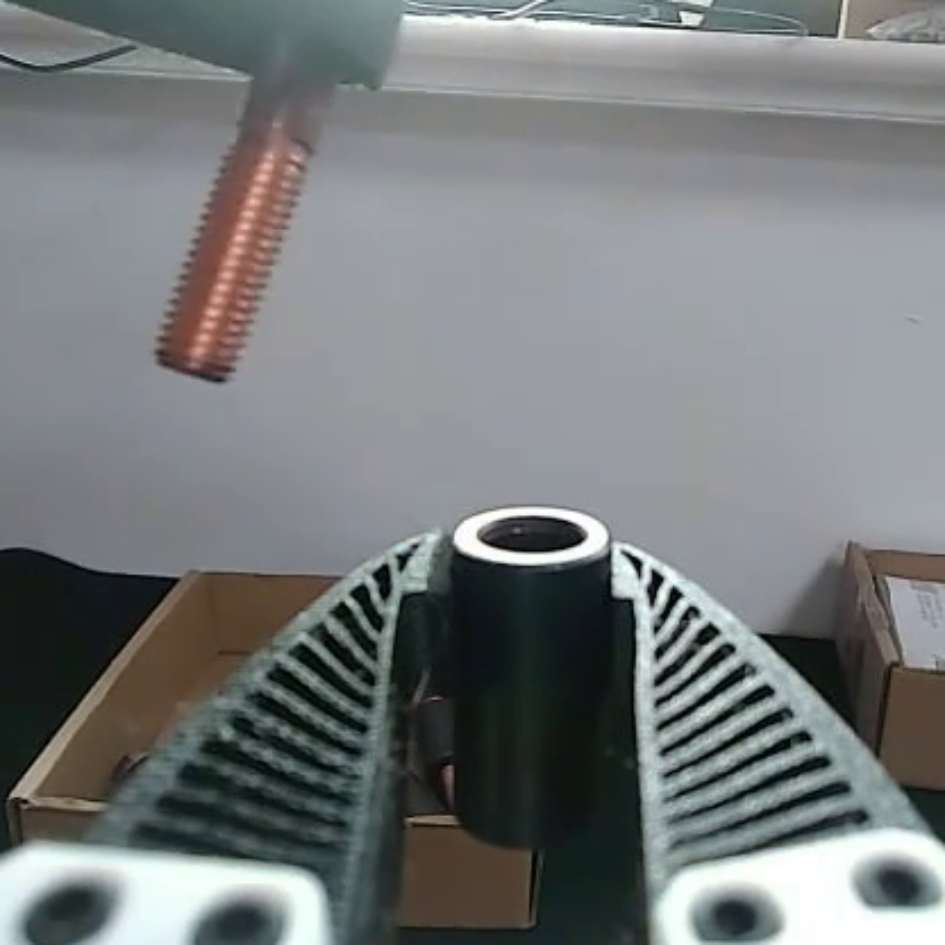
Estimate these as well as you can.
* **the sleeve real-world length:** 4.2 centimetres
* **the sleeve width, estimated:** 1.8 centimetres
